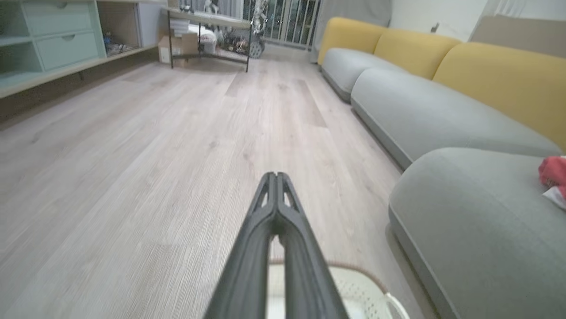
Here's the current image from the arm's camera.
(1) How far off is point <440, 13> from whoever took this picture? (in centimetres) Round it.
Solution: 208 centimetres
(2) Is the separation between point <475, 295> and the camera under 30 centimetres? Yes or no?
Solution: no
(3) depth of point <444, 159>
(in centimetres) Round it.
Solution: 55 centimetres
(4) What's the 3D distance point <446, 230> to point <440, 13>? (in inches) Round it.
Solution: 100 inches
